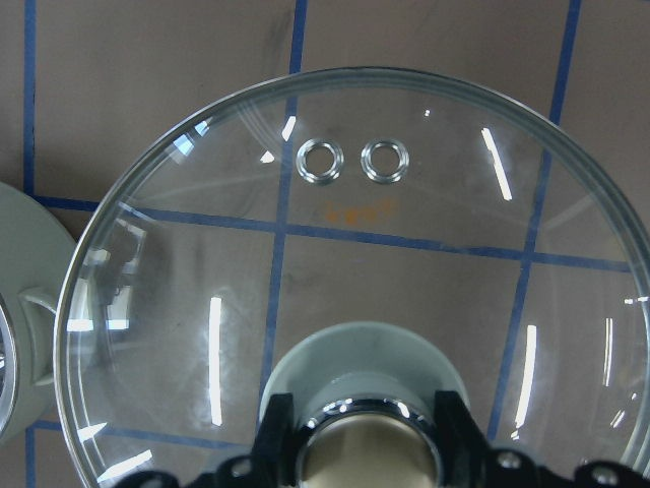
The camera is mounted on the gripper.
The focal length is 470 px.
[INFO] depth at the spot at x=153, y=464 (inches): 9
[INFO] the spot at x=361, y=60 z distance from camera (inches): 16
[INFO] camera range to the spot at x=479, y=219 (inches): 15
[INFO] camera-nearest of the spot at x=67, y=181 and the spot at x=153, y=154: spot at x=153, y=154
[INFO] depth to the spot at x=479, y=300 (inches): 17
